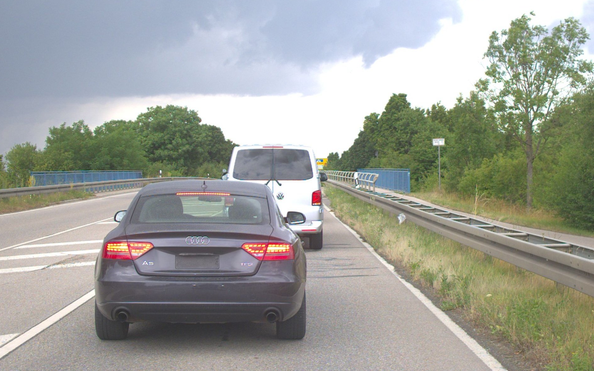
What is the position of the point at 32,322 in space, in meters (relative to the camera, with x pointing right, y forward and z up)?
(-2.60, 10.63, -1.34)

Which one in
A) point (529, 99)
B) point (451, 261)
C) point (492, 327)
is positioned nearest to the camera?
point (492, 327)

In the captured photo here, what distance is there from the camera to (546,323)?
361 inches

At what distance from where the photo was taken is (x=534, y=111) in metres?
34.7

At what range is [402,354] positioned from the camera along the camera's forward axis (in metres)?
8.94

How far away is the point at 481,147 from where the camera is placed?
4738 centimetres

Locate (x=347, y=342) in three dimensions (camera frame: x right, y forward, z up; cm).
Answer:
(45, 958, -138)

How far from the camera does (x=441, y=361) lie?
8658 mm

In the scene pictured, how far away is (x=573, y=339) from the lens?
28.1 ft

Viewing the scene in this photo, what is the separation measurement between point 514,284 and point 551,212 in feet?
62.1

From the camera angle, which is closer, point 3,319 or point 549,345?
point 549,345

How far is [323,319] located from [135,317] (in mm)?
2985

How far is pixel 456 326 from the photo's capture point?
10.6m

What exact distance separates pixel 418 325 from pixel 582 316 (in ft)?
5.94

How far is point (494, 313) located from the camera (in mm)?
10220

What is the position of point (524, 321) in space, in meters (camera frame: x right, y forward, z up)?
(2.00, 9.55, -1.20)

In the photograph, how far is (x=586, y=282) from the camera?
903cm

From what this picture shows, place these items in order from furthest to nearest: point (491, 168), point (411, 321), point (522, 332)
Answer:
point (491, 168)
point (411, 321)
point (522, 332)

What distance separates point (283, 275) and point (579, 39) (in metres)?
26.6

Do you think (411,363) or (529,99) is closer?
(411,363)

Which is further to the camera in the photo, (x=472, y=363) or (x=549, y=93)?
(x=549, y=93)

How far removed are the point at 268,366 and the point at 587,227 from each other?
64.9 feet

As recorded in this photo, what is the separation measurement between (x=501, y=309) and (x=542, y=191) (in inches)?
943
